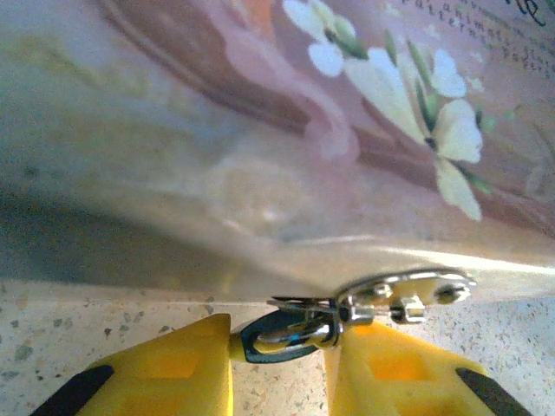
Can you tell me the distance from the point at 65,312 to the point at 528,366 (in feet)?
0.708

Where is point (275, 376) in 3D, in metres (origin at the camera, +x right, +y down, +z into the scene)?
(-0.001, 0.056, 0.111)

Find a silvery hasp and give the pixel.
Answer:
(408,293)

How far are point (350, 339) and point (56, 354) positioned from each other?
0.074m

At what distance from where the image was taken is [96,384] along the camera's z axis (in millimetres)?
58

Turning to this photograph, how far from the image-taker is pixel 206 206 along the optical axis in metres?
0.050

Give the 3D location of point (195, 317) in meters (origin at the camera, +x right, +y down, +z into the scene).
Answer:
(-0.026, 0.034, 0.105)

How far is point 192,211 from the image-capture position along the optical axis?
0.049 metres

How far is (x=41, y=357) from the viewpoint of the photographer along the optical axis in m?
0.084

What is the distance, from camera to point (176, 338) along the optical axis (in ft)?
0.246

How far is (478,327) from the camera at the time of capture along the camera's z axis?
16.8cm

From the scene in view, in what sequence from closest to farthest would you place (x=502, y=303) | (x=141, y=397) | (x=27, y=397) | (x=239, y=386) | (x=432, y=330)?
(x=141, y=397)
(x=27, y=397)
(x=239, y=386)
(x=432, y=330)
(x=502, y=303)

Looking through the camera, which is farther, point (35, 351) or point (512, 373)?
point (512, 373)

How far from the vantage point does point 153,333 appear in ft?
0.321

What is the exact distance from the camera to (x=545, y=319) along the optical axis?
199 mm

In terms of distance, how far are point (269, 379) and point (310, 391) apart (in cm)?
1.7

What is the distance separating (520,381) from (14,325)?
0.708 ft
